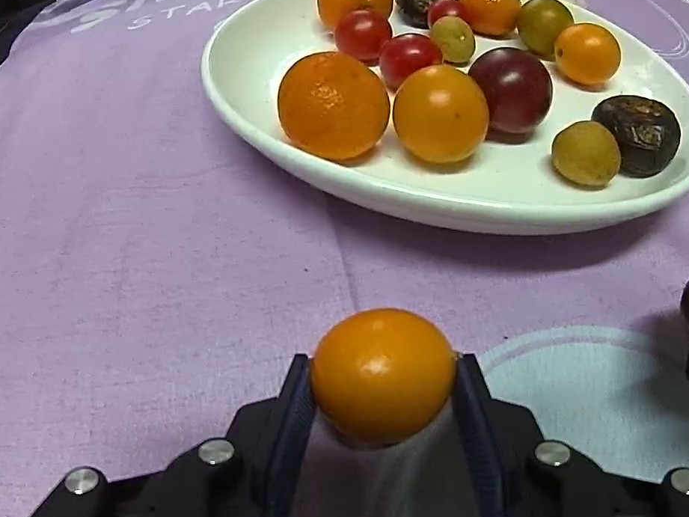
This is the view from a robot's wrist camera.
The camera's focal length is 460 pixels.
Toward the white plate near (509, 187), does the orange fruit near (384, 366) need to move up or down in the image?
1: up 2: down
1
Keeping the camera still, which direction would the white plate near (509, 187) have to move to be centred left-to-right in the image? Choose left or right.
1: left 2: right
1
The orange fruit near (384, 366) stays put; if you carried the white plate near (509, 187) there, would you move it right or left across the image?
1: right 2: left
2
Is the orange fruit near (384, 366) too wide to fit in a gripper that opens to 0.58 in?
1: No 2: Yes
2
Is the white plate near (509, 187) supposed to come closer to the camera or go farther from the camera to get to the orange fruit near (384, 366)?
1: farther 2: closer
2
